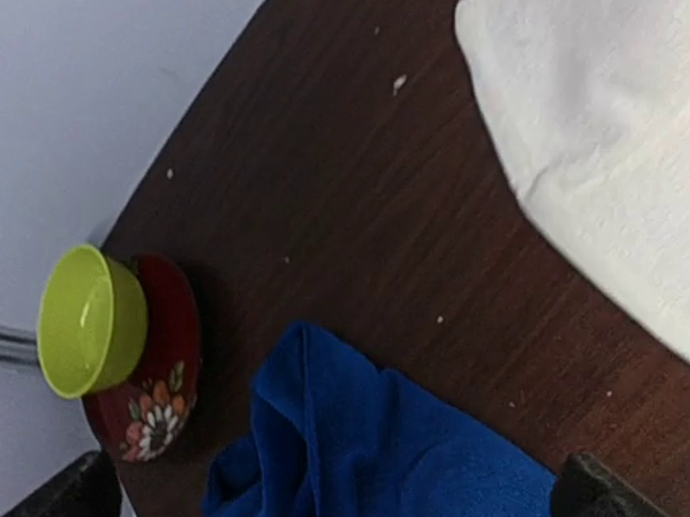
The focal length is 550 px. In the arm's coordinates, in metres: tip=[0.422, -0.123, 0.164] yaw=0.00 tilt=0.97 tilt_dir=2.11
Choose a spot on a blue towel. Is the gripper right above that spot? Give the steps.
Blue towel: at (357, 480)
Where the gripper would land: (553, 435)
Offset right in the picture ≈ -0.093 m
Offset up in the picture ≈ -0.021 m
Picture right, in the arm's axes = (cos(yaw), sin(yaw)) = (cos(0.00), sin(0.00)) = (1.000, 0.000)
Picture up, in the arm's axes = (-sin(yaw), cos(yaw)) = (0.000, 1.000)
Move = offset right × picture right + offset up × picture up = -0.093 × (1.000, 0.000) + (-0.021) × (0.000, 1.000) = (-0.093, -0.021) m
Goal = tip + move = (0.422, -0.123) + (-0.093, -0.021) = (0.329, -0.144) m
Distance to move = √((-0.093)² + (-0.021)²) = 0.095 m
Lined up (within 0.02 m)? 0.095 ≥ 0.02, so no
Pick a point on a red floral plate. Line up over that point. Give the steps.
Red floral plate: at (138, 418)
Where the gripper would land: (553, 435)
Offset right in the picture ≈ -0.289 m
Offset up in the picture ≈ 0.000 m
Picture right, in the arm's axes = (cos(yaw), sin(yaw)) = (cos(0.00), sin(0.00)) = (1.000, 0.000)
Picture up, in the arm's axes = (-sin(yaw), cos(yaw)) = (0.000, 1.000)
Move = offset right × picture right + offset up × picture up = -0.289 × (1.000, 0.000) + 0.000 × (0.000, 1.000) = (-0.289, 0.000) m
Goal = tip + move = (0.422, -0.123) + (-0.289, 0.000) = (0.133, -0.123) m
Distance to move = √((-0.289)² + 0.000²) = 0.289 m
Lined up before the move (within 0.02 m)? 0.289 ≥ 0.02, so no
